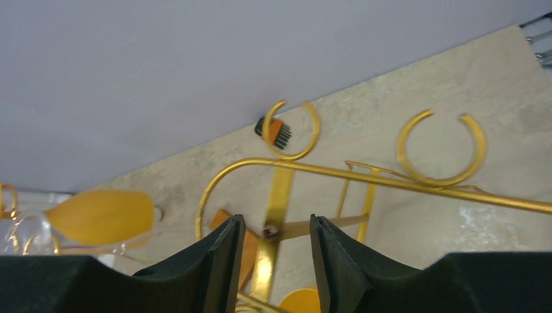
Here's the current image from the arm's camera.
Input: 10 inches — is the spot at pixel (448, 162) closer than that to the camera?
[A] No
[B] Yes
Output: [A] No
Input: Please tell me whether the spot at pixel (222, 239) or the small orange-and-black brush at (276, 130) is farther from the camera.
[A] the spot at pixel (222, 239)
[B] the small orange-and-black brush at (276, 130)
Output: [B] the small orange-and-black brush at (276, 130)
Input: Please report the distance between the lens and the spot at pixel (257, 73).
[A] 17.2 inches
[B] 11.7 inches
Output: [A] 17.2 inches
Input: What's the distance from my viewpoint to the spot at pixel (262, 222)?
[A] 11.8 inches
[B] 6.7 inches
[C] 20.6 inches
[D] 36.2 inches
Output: [C] 20.6 inches
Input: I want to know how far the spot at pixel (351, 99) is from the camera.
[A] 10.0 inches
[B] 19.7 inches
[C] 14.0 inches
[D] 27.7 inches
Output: [B] 19.7 inches
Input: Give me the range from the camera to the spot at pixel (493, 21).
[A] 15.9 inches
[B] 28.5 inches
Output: [A] 15.9 inches
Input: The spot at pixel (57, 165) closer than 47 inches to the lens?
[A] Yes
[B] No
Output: [A] Yes
